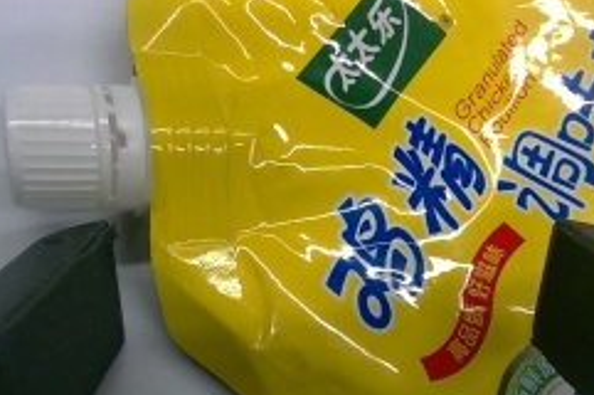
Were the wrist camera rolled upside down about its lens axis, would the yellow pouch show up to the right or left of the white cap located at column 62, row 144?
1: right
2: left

2

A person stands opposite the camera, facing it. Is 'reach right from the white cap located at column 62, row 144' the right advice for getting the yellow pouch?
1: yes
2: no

2

